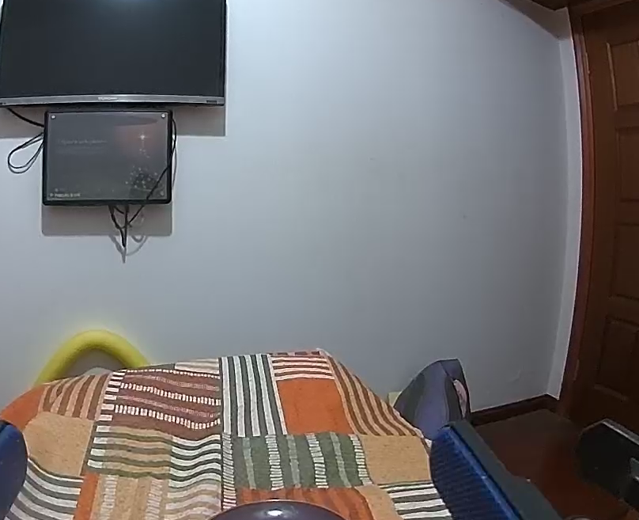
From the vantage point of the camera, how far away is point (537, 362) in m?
2.208

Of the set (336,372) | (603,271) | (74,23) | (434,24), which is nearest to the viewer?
(336,372)

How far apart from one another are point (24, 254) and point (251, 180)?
2.496ft

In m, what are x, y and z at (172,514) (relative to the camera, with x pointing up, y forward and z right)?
(-0.309, 0.511, -0.168)

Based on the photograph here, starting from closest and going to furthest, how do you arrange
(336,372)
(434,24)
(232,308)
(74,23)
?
(336,372), (74,23), (232,308), (434,24)

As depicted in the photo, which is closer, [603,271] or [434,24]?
[434,24]

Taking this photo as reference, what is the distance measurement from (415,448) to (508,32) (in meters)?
1.936

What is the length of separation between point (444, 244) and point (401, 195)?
274 millimetres

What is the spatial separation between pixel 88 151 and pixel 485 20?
1.712 meters

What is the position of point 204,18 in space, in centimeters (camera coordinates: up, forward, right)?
(76.5, 136.9, -33.2)

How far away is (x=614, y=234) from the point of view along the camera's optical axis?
1926 mm

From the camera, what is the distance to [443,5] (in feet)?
5.874

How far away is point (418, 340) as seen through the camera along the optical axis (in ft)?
6.180

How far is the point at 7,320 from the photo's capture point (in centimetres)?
128.5

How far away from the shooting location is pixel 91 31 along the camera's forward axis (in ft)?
4.053

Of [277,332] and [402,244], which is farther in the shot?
[402,244]

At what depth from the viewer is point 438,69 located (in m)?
1.801

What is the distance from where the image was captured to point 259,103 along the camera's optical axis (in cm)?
153.8

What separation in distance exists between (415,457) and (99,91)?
1.259 metres

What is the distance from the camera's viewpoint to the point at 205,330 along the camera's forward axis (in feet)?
5.064

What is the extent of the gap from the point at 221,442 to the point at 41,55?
48.09 inches

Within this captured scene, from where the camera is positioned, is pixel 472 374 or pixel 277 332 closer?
pixel 277 332

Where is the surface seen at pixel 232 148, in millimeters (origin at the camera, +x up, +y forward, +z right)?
(360, 1520, -270)
